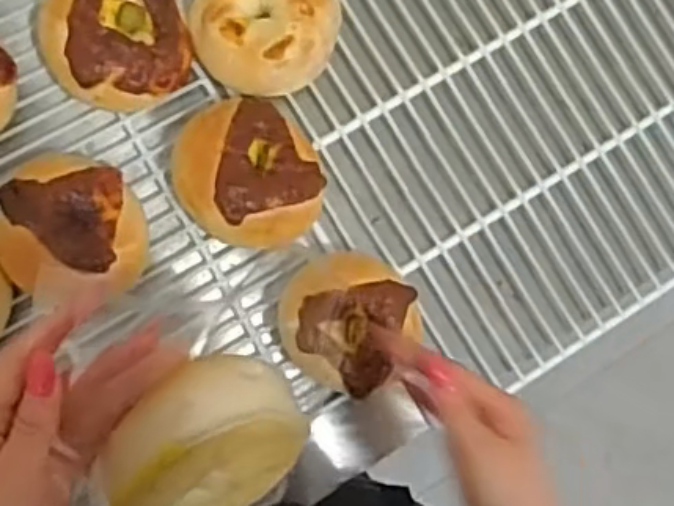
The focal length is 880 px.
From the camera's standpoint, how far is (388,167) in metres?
0.704

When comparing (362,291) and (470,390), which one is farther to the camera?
(362,291)

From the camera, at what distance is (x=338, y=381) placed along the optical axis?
63.9 centimetres

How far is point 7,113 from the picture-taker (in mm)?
640

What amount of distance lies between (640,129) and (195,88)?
36.4 centimetres

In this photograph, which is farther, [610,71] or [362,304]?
[610,71]

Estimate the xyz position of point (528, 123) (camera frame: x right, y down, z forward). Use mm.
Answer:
(157, -106, 725)

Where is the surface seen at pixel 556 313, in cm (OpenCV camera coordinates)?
(17.5, 4.8, 69.9)

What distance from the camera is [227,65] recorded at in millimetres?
658

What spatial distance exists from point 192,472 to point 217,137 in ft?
0.904

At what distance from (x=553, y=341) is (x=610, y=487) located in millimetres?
834

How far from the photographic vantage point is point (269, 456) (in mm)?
453

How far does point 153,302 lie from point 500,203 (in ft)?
0.926

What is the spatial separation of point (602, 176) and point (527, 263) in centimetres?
10.0

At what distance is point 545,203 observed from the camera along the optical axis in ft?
2.351

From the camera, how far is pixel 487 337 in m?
0.688

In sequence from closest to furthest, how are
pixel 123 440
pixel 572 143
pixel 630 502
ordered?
pixel 123 440, pixel 572 143, pixel 630 502

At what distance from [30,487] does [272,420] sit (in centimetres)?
11.8

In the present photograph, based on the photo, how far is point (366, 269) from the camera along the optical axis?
0.665 meters

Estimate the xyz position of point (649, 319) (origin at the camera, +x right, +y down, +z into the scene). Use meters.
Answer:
(0.511, 0.109, 1.436)

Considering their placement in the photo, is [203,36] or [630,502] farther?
[630,502]

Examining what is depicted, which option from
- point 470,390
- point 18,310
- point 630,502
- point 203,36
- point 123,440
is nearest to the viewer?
point 123,440

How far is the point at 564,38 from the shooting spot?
739mm
